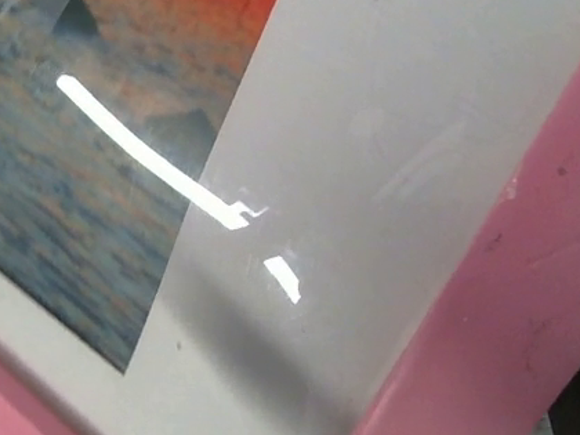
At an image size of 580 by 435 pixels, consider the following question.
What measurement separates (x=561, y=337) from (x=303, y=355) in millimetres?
49

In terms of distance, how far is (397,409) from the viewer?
103mm

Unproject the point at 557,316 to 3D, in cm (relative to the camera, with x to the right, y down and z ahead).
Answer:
(3.9, 1.4, 9.0)

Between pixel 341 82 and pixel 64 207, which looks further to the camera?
pixel 64 207

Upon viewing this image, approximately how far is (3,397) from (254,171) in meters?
0.09

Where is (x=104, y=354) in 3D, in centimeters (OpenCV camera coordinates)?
(-4.6, 3.4, 14.4)

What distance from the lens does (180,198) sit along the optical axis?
12.6 centimetres

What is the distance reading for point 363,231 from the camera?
0.365ft

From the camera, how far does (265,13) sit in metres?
0.11

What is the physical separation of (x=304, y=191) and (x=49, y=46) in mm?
70

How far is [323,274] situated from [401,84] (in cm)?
3.8

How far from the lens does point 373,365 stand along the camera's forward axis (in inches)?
4.54

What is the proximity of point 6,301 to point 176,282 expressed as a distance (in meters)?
0.06

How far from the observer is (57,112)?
13.5 centimetres

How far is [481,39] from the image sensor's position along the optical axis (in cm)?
9.7

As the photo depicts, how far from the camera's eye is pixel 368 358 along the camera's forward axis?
0.12 m

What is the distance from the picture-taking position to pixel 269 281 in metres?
0.12

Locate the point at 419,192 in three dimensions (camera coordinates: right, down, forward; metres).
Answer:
(0.022, -0.004, 0.106)

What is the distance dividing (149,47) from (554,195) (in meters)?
0.08

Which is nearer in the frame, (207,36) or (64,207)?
(207,36)
